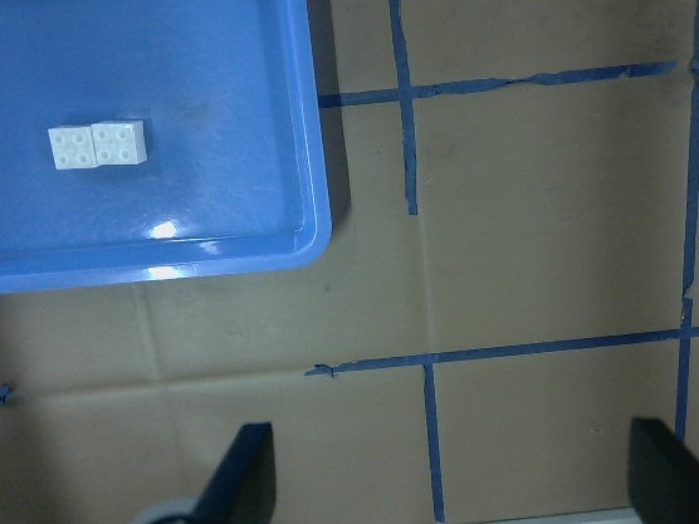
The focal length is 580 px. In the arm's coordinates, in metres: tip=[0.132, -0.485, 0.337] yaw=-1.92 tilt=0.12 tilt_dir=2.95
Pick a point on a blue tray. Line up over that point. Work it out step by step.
Blue tray: at (169, 24)
Spot straight below the gripper: (412, 205)
Error right in the image ≈ -0.185 m
Error up in the image ≈ 0.148 m
Image right, in the arm's axes = (cos(yaw), sin(yaw)) = (cos(-1.92), sin(-1.92)) = (-0.342, -0.940)
Image up, in the arm's axes = (-sin(yaw), cos(yaw)) = (0.940, -0.342)
Move = error right × image right + error up × image up = -0.185 × (-0.342, -0.940) + 0.148 × (0.940, -0.342) = (0.202, 0.123) m
Target = tip + move = (0.132, -0.485) + (0.202, 0.123) = (0.334, -0.362) m
Length of the move = √(0.202² + 0.123²) = 0.237 m
Lined up to begin with (within 0.02 m)? 0.237 ≥ 0.02, so no
